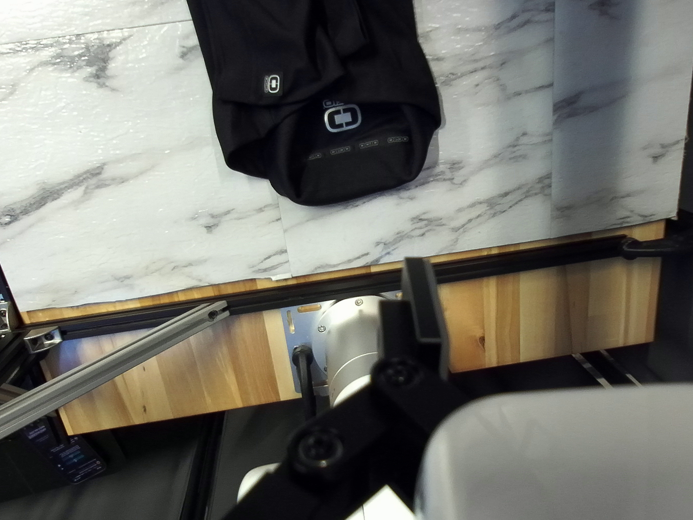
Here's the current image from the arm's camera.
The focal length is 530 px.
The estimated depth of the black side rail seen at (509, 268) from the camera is 0.625 m.
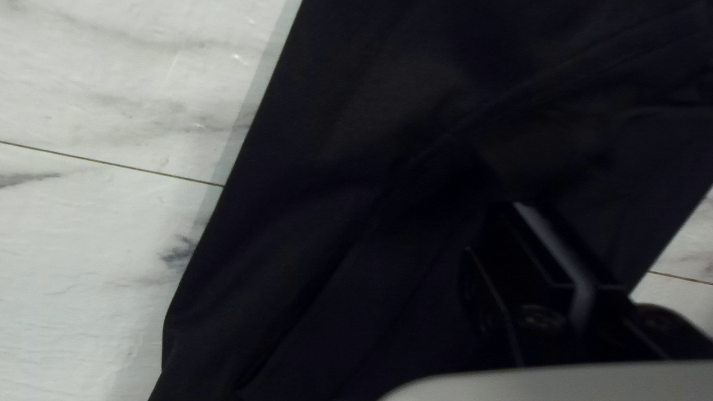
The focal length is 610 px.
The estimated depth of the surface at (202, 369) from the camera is 0.212 m.
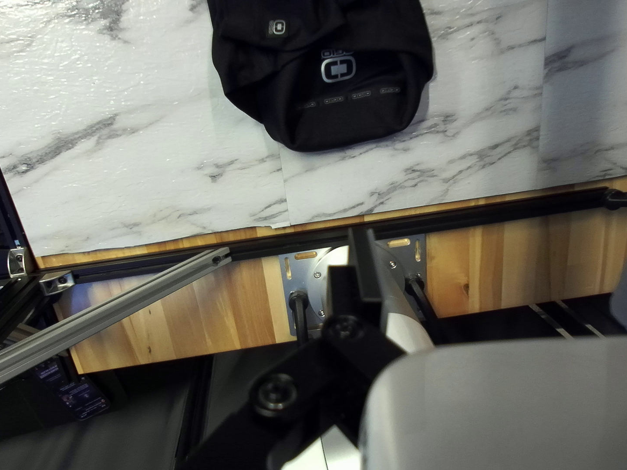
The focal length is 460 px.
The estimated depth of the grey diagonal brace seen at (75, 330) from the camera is 0.420 m.
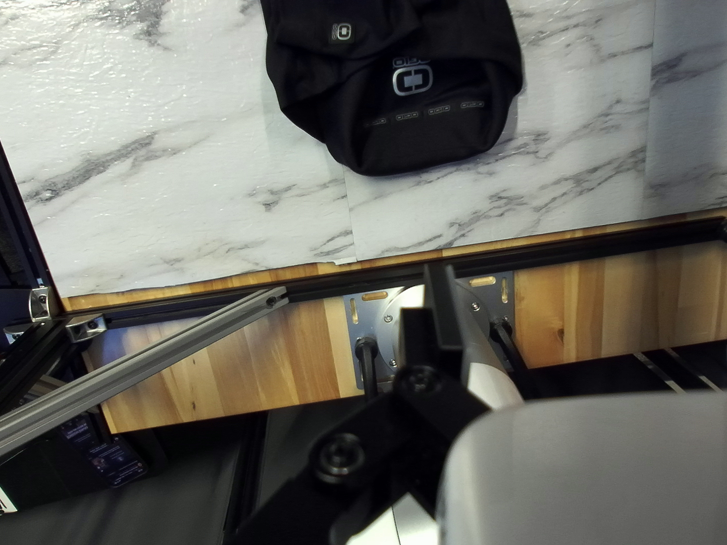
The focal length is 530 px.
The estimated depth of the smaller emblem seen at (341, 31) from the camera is 0.441 m.
